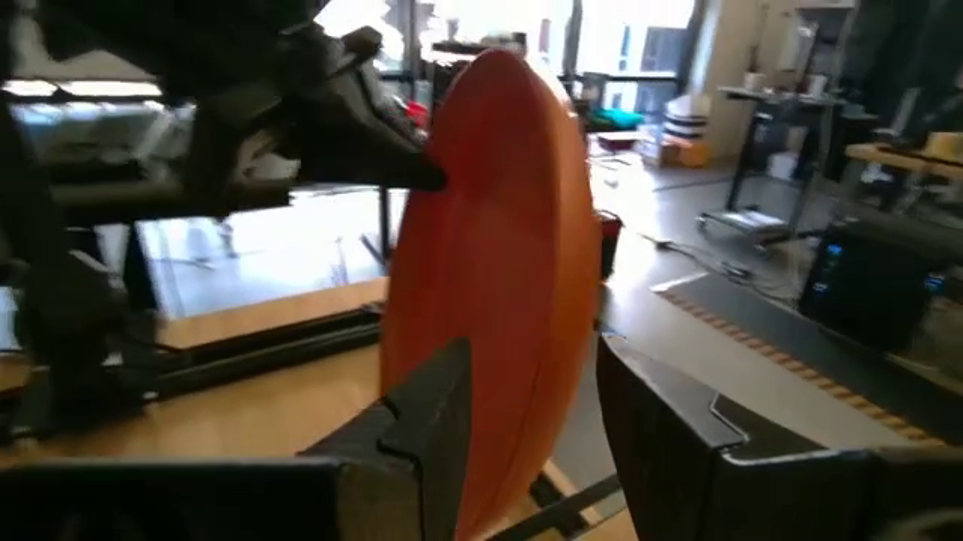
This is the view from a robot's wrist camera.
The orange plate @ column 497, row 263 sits 124mm from the gripper's fingertips.
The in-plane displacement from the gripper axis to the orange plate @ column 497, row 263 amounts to 8mm to the left and 22mm down.
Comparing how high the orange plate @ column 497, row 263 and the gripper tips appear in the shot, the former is higher.
